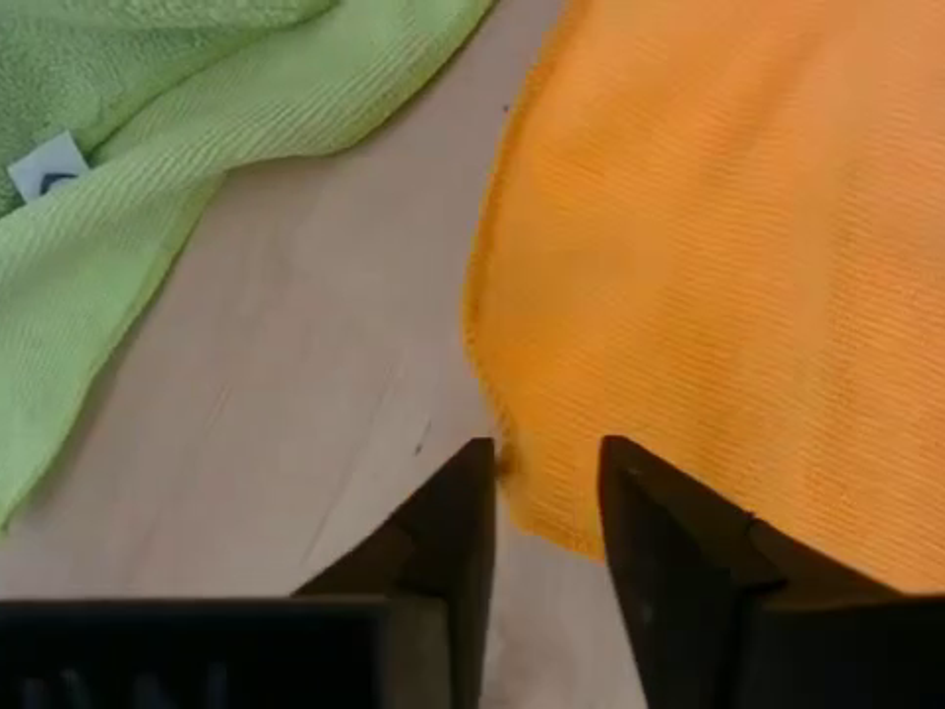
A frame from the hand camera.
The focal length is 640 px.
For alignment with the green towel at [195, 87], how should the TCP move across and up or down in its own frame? Left 9.2 cm and up 6.7 cm.
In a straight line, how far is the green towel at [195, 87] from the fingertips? 14.9 cm.
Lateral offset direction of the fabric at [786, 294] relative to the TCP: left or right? Right.
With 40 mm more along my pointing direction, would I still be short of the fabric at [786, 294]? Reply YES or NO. YES.
